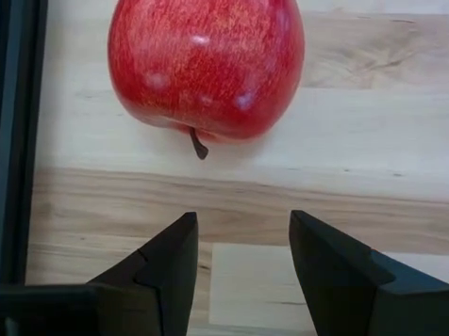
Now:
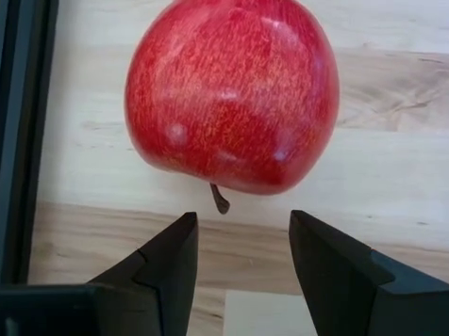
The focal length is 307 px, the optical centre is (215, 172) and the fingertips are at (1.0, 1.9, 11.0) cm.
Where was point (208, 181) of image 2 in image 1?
[185, 126]
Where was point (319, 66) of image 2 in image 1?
[278, 9]
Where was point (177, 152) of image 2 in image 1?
[153, 91]
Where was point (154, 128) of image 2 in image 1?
[131, 70]
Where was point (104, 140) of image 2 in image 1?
[96, 107]
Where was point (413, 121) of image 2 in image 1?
[387, 79]
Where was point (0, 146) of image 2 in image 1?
out of view
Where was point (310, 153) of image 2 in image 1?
[279, 95]
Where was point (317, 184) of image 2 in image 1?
[294, 140]
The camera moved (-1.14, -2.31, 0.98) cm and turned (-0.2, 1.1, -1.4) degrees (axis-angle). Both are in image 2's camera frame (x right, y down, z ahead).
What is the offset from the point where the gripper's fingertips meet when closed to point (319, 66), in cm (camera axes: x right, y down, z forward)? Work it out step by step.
In image 1: (278, 9)
Lens distortion: small
Corrected for the turn = (278, 9) rotated by (0.2, -1.1, 1.4) degrees = (276, 10)
Disparity in y = 10 - 66 = -56 px
Pixels from centre = 10 - 172 = -162 px
Depth = (focal length · move down - pixels from centre · move ahead) / disparity = (307 · (-2.31) - (-162) · 0.98) / (-56) = (-709.17 - (-158.76)) / (-56) = -550.41 / (-56) = 9.8 cm
Right of the camera = (x - centre x) · depth / focal length = (319 - 215) · 9.8 / 307 = 3.3 cm
Down from the camera = (y - centre y) · depth / focal length = (66 - 172) · 9.8 / 307 = -3.4 cm
Offset = (right, down, depth) - fingertips = (3.3, -3.4, 9.8) - (1.0, 1.9, 11.0) = (2.3, -5.3, -1.2) cm
Between the fingers? no
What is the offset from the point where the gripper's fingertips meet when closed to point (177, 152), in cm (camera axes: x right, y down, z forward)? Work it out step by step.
In image 1: (153, 91)
Lens distortion: small
Corrected for the turn = (153, 91) rotated by (0.2, -1.1, 1.4) degrees = (149, 88)
Disparity in y = 88 - 152 = -64 px
Pixels from centre = 88 - 172 = -84 px
Depth = (focal length · move down - pixels from centre · move ahead) / disparity = (307 · (-2.31) - (-84) · 0.98) / (-64) = (-709.17 - (-82.32)) / (-64) = -626.85 / (-64) = 9.8 cm
Right of the camera = (x - centre x) · depth / focal length = (177 - 215) · 9.8 / 307 = -1.2 cm
Down from the camera = (y - centre y) · depth / focal length = (152 - 172) · 9.8 / 307 = -0.6 cm
Offset = (right, down, depth) - fingertips = (-1.2, -0.6, 9.8) - (1.0, 1.9, 11.0) = (-2.2, -2.5, -1.2) cm
Between the fingers? no
